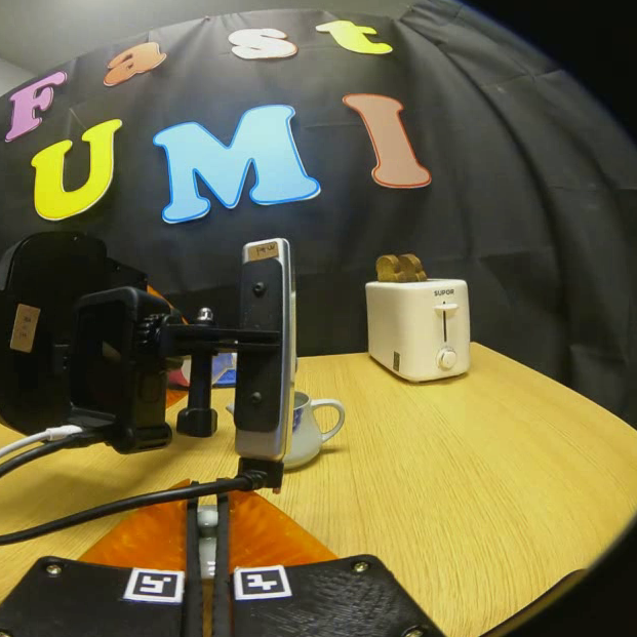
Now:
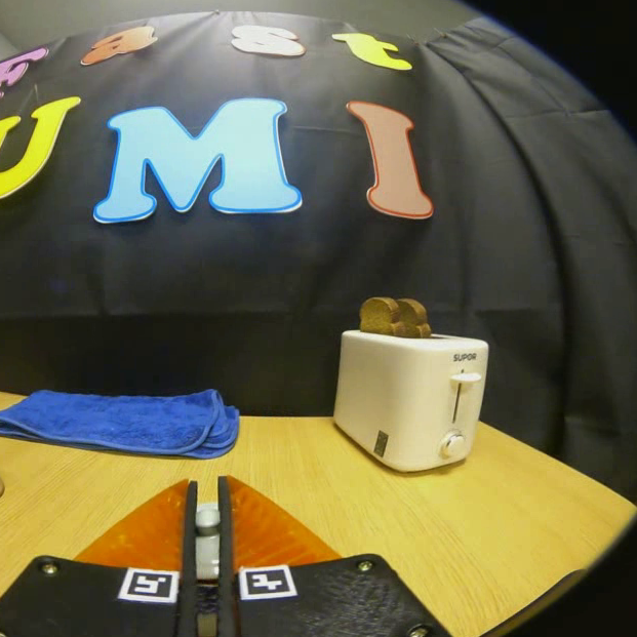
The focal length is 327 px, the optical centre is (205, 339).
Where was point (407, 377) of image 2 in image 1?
[405, 311]
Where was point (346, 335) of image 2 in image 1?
[368, 286]
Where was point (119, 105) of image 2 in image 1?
[157, 123]
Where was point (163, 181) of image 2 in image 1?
[211, 185]
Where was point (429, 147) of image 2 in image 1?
[420, 121]
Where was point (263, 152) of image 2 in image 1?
[284, 152]
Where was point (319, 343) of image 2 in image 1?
[351, 294]
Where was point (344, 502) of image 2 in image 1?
[370, 398]
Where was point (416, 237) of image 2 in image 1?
[420, 202]
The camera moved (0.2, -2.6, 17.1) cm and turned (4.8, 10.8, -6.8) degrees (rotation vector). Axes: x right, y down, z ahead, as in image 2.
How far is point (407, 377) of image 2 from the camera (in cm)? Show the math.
In image 1: (405, 311)
Lens distortion: too large to triangulate
Depth: about 28.0 cm
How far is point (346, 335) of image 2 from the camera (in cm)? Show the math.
In image 1: (368, 286)
Lens distortion: too large to triangulate
Depth: about 43.3 cm
